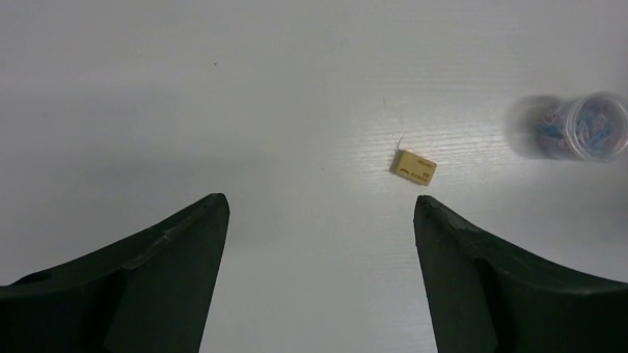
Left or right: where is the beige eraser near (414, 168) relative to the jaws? Going by the photo, right.
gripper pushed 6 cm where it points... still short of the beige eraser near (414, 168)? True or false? true
